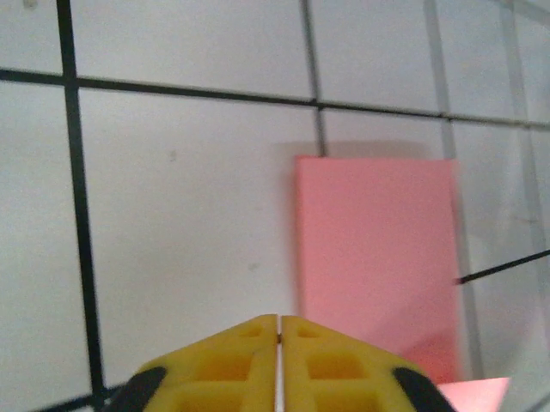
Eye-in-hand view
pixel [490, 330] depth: 8.4 inches
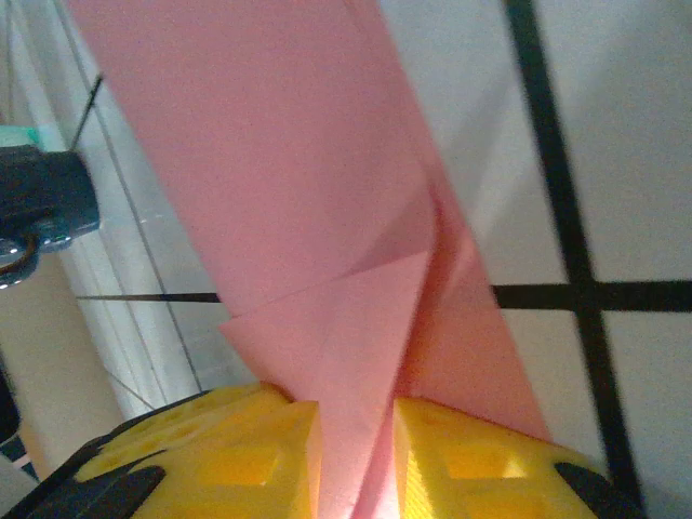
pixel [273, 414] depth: 3.2 inches
